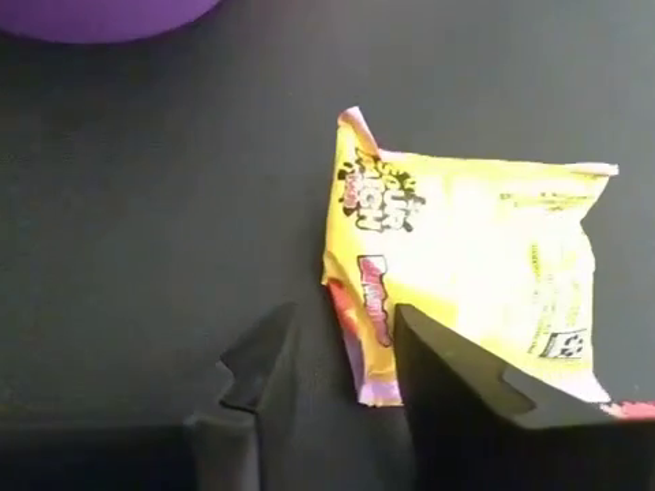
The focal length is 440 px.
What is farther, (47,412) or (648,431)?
(47,412)

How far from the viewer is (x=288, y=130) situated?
138mm

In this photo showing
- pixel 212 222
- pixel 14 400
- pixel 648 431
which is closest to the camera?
pixel 648 431

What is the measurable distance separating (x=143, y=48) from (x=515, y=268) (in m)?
0.13

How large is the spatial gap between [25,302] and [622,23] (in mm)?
248

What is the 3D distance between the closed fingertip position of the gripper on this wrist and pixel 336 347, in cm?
0.9

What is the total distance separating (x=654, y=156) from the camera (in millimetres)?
168

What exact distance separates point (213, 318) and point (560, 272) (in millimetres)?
85

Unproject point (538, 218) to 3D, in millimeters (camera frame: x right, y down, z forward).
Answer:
(51, -6, 110)

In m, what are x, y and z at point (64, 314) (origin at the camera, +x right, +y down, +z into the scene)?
(-0.063, 0.017, 0.103)

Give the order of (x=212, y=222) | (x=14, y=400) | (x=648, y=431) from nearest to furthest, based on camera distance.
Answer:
(x=648, y=431) < (x=14, y=400) < (x=212, y=222)

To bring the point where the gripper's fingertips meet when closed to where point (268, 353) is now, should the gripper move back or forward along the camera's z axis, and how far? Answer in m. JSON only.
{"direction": "back", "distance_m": 0.032}

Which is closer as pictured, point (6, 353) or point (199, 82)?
point (6, 353)

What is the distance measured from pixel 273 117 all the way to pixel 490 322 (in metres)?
0.09

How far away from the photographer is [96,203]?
11.6 cm

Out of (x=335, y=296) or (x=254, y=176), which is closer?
(x=335, y=296)

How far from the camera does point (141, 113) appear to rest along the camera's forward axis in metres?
0.13

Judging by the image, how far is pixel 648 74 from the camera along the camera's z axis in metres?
0.19

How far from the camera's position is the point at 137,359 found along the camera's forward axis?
0.10 m

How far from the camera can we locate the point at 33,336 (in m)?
0.10

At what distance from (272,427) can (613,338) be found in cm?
11.0

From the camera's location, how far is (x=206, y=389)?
0.212 ft

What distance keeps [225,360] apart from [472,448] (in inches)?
1.62

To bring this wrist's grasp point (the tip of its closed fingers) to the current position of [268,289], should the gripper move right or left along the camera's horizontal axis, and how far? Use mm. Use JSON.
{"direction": "left", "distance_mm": 21}

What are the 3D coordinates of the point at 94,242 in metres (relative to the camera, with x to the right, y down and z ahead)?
(-0.060, -0.001, 0.111)

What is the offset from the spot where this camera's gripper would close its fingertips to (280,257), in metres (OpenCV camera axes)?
(-0.018, -0.016, 0.011)

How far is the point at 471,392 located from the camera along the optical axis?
65mm
